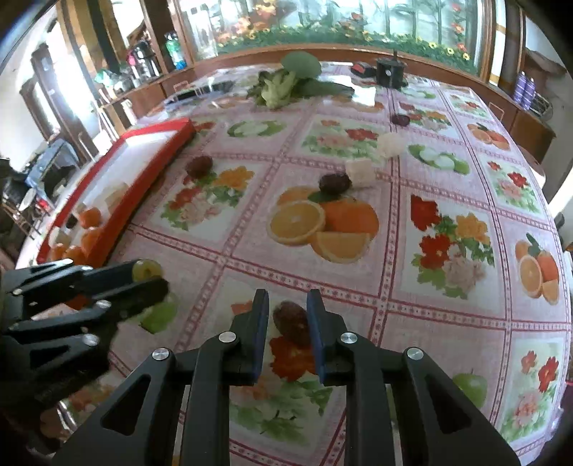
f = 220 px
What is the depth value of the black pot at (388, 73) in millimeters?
308 millimeters
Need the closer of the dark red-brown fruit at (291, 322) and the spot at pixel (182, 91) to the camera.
the dark red-brown fruit at (291, 322)
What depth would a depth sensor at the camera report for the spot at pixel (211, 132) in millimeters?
288 millimeters
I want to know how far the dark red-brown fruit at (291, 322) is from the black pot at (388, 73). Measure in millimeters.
465 millimeters
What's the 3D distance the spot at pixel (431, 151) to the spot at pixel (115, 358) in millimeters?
397 millimeters
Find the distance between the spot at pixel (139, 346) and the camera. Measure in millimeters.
132 millimeters
